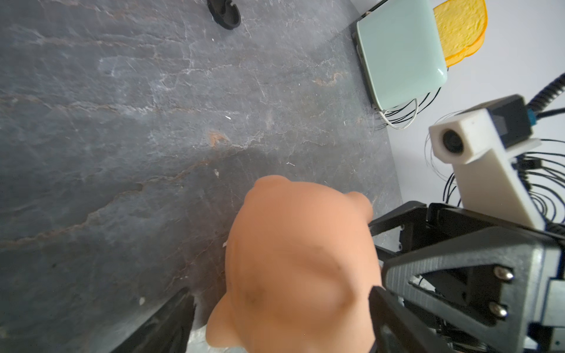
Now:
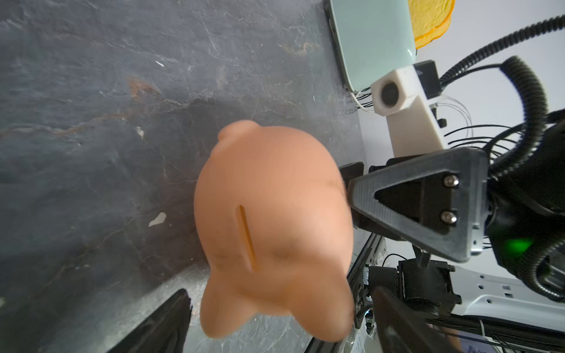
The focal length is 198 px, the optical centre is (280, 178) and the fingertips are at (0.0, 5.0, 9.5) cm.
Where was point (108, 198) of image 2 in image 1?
[198, 225]
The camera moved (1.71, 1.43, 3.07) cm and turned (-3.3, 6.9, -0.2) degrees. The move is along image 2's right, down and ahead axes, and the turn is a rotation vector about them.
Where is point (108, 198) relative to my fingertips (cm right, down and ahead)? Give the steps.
Same point in image 1: (198, 225)
Lens distortion: small
Corrected for the turn = (198, 225) rotated by (3.3, -6.9, 0.2) degrees = (170, 215)
Disparity in x = 170 - 108 = 62 px
Pixels from centre = 170 - 280 = -110 px
Depth = (focal length * move right - pixels from centre * move ahead) / disparity = (198 * 1.71 - (-110) * 3.07) / 62 = (338.58 - (-337.7)) / 62 = 676.28 / 62 = 10.9 cm
Right of the camera = (x - centre x) * depth / focal length = (108 - 280) * 10.9 / 198 = -9.5 cm
Down from the camera = (y - centre y) * depth / focal length = (198 - 178) * 10.9 / 198 = 1.1 cm
From the fingertips = (right, down, depth) - fingertips = (-9.5, 1.1, 10.9) - (0.0, 5.0, 9.5) = (-9.5, -3.9, 1.4) cm
Between the fingers? no
